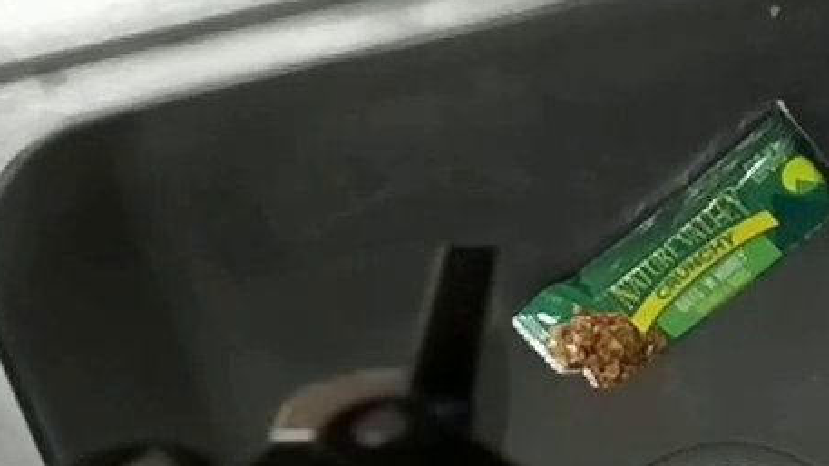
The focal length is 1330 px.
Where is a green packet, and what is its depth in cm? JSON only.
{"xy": [603, 320], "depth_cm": 49.3}
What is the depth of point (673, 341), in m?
0.506
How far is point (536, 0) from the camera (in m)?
0.355
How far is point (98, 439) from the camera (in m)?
0.400
